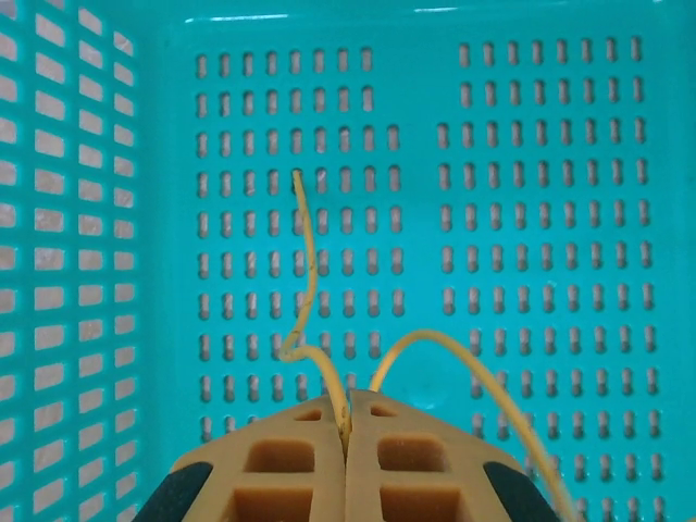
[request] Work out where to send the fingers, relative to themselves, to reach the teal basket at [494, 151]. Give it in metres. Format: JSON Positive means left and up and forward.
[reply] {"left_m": -0.052, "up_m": 0.037, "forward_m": 0.088}
